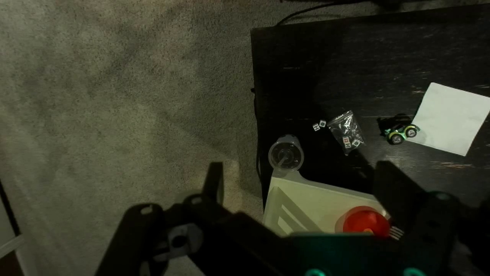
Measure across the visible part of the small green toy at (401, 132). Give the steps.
Physical size ≈ 7.9 cm
Edge pixels: (387, 139), (416, 126)
Apparent size = sqrt((416 - 387)^2 + (139 - 126)^2) = 32 px
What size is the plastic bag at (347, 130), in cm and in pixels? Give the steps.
Physical size ≈ 10.7 cm
Edge pixels: (338, 116), (357, 147)
Apparent size = sqrt((357 - 338)^2 + (147 - 116)^2) = 36 px
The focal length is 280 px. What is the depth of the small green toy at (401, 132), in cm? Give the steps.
Distance from the camera = focal length * physical size / apparent size = 280 * 7.9 / 32 = 69.1 cm
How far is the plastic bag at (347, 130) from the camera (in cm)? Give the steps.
Distance from the camera = focal length * physical size / apparent size = 280 * 10.7 / 36 = 83.2 cm
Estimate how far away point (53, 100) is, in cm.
152.8
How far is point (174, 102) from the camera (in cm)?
138.5
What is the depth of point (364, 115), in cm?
80.2
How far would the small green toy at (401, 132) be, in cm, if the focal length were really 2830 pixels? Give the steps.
Distance from the camera = focal length * physical size / apparent size = 2830 * 7.9 / 32 = 698.7 cm
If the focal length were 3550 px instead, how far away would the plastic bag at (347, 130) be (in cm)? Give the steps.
Distance from the camera = focal length * physical size / apparent size = 3550 * 10.7 / 36 = 1055.1 cm
